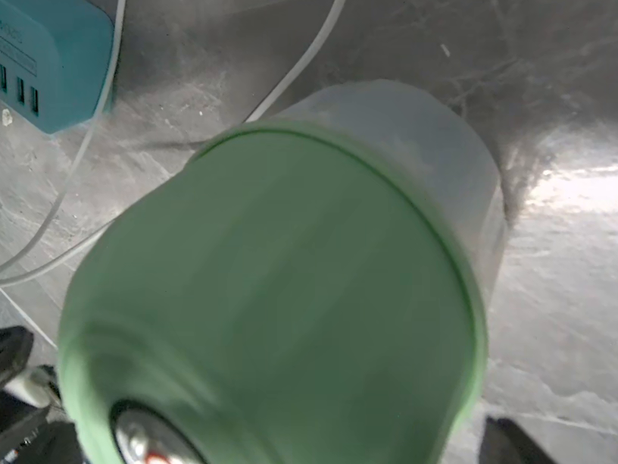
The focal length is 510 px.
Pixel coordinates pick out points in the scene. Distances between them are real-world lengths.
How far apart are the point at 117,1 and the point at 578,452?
0.235 meters

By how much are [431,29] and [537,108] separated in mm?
36

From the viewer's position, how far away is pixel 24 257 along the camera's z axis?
344mm

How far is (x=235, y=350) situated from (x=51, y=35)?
169 mm

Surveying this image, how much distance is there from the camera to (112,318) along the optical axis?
88 mm

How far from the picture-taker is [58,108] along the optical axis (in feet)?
0.685

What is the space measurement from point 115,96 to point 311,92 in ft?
0.350

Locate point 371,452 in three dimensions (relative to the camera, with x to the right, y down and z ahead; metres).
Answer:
(0.010, 0.032, 0.087)

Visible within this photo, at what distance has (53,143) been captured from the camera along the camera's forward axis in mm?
270

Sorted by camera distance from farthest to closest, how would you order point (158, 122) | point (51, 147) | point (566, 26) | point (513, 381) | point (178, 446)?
1. point (51, 147)
2. point (158, 122)
3. point (513, 381)
4. point (566, 26)
5. point (178, 446)

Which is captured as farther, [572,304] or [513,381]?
[513,381]

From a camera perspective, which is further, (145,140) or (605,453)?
(145,140)

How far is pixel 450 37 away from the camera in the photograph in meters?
0.147

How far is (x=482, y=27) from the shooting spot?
0.466ft

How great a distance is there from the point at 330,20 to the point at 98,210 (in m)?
0.177

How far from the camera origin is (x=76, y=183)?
0.901 ft

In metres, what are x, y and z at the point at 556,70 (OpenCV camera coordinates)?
(0.066, -0.041, 0.139)

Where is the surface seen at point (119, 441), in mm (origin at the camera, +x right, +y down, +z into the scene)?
(-35, 35, 97)

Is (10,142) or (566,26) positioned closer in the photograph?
(566,26)

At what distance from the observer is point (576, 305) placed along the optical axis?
0.552 feet

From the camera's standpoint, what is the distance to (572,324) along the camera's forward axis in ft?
0.564

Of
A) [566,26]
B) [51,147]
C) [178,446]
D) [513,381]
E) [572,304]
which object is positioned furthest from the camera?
[51,147]

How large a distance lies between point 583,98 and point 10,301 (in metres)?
0.400
